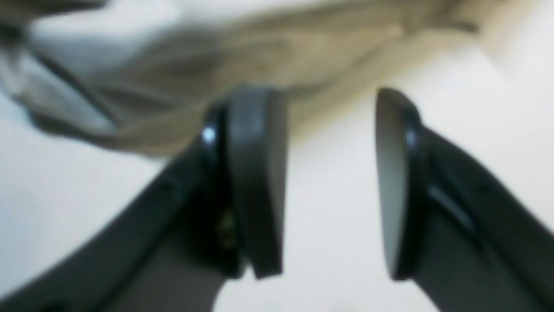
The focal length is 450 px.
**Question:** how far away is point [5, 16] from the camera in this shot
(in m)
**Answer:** 0.200 m

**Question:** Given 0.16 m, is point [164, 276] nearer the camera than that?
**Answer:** yes

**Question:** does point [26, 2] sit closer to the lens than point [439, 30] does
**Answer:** yes

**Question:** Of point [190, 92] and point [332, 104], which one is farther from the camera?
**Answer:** point [332, 104]

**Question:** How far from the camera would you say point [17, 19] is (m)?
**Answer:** 0.200 m

